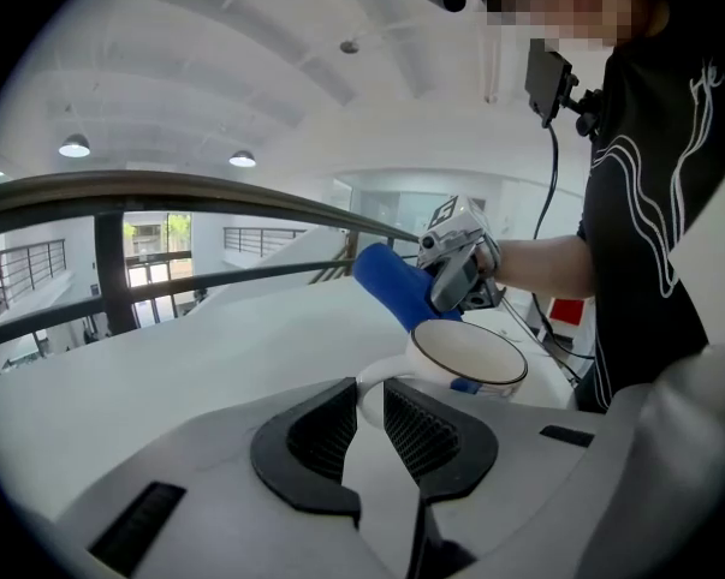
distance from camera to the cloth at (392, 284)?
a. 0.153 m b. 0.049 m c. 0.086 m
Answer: a.
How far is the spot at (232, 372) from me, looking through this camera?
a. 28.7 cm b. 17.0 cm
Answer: b.
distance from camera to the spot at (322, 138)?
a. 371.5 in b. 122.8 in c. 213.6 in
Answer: b.
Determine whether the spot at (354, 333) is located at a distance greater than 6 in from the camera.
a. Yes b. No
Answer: a.
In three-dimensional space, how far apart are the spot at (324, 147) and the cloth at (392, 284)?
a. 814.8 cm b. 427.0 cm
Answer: b.
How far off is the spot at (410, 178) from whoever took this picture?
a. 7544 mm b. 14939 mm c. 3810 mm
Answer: c.
